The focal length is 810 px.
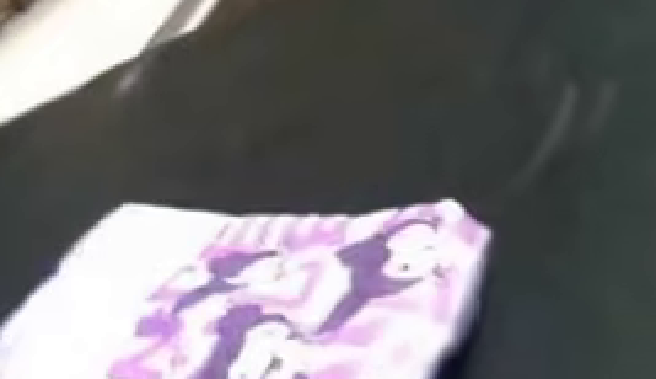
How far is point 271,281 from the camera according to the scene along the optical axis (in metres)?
0.282

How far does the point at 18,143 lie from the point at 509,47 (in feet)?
1.961

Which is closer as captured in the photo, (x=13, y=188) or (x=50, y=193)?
(x=50, y=193)

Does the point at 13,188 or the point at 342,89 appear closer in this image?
the point at 342,89

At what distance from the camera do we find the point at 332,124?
17.29 inches

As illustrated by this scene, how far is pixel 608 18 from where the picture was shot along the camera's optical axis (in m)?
0.354

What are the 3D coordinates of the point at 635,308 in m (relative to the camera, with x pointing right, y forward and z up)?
(0.091, 0.237, -0.035)

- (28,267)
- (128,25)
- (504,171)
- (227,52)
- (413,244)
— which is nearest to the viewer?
(413,244)

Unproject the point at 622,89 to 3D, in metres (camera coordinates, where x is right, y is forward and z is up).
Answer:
(0.113, 0.315, 0.038)

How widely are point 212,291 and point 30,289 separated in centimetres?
29.1

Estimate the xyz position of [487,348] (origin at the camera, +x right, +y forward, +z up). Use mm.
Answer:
(52, 260, -52)

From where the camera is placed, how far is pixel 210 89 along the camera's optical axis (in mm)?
592

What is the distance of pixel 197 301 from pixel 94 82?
22.64 inches

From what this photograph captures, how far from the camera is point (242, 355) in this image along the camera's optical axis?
0.846 feet

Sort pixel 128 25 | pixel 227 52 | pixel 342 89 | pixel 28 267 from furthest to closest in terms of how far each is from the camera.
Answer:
pixel 128 25, pixel 227 52, pixel 28 267, pixel 342 89

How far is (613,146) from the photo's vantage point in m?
0.294

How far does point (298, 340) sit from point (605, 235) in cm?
10.7

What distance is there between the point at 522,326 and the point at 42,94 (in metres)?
0.808

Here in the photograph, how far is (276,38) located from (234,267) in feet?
1.051

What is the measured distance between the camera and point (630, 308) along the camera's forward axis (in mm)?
238

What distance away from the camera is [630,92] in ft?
1.018

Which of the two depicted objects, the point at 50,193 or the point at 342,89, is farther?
the point at 50,193

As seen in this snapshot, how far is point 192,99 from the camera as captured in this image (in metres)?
0.597
